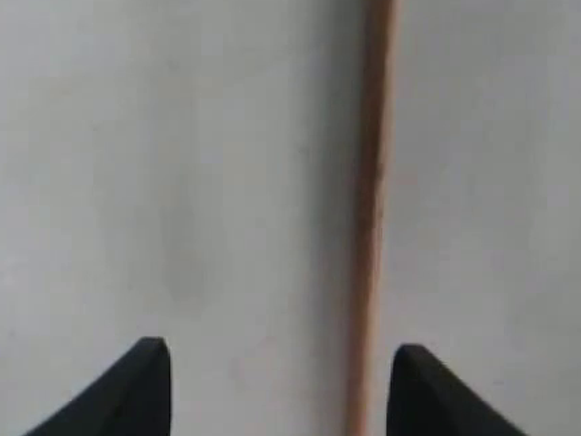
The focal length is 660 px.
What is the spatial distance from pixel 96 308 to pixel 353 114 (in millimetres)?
69

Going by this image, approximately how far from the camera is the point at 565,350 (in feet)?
0.570

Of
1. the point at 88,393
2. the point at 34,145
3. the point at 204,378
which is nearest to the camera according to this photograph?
the point at 88,393

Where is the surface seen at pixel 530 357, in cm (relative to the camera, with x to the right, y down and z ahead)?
(6.1, 3.5, 17.2)

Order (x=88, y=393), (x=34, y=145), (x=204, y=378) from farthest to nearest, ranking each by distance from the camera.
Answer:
(x=204, y=378), (x=34, y=145), (x=88, y=393)

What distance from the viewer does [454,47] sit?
0.457 ft

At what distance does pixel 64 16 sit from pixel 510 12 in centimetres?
8.8

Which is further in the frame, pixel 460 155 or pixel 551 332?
pixel 551 332

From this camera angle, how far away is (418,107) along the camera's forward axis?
142 millimetres

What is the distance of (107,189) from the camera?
0.441 ft

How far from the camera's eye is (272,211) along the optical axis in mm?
144

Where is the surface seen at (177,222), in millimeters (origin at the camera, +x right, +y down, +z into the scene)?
(-24, 1, 140)

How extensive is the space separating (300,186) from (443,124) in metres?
0.033

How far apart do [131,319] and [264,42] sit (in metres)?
0.066

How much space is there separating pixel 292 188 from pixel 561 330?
8.1cm

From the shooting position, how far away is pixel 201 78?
131mm

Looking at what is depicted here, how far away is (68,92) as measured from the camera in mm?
126

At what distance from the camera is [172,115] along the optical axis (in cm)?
13.2

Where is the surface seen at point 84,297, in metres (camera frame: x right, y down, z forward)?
(-0.044, 0.017, 0.142)

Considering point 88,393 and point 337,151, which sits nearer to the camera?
point 88,393

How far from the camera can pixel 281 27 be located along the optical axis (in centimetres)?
13.0

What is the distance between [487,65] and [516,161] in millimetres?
23

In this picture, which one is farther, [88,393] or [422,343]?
[422,343]
